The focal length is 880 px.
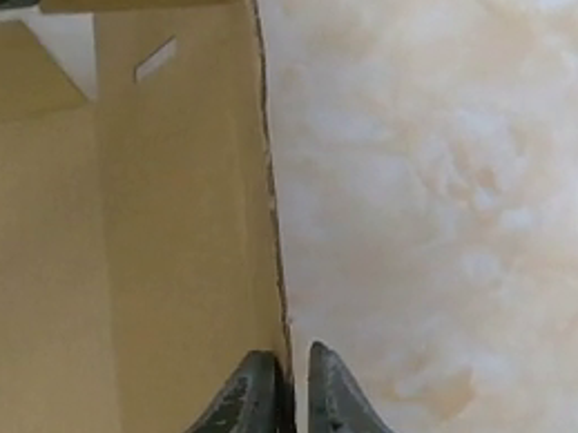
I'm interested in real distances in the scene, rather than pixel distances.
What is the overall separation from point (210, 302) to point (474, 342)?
0.426 feet

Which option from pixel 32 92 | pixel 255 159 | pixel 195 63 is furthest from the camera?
pixel 32 92

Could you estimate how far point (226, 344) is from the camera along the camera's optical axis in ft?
0.614

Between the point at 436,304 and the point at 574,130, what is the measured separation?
0.081 meters

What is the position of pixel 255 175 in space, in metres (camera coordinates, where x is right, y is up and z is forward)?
(-0.006, 0.008, 0.167)

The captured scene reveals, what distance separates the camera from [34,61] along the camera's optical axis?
10.13 inches

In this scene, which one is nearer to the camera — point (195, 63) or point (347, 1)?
point (195, 63)

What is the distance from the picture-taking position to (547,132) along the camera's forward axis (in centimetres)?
30.7

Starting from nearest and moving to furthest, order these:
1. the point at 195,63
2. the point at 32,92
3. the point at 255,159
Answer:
the point at 255,159
the point at 195,63
the point at 32,92

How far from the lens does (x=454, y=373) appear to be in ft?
0.961

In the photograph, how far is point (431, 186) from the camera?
299mm

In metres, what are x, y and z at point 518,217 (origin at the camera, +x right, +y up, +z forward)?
(0.080, -0.001, 0.302)

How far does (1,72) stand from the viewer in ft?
0.848

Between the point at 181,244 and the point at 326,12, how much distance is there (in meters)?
0.122

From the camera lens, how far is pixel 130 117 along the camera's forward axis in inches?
9.70

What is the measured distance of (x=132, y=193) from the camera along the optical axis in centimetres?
24.8

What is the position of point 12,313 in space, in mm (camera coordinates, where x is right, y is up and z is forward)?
(-85, -30, 270)

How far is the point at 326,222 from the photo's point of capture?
0.292m

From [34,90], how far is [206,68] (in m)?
0.099

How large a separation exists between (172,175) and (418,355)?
0.120 m

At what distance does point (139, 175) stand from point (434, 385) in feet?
0.405

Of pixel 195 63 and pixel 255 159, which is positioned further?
pixel 195 63
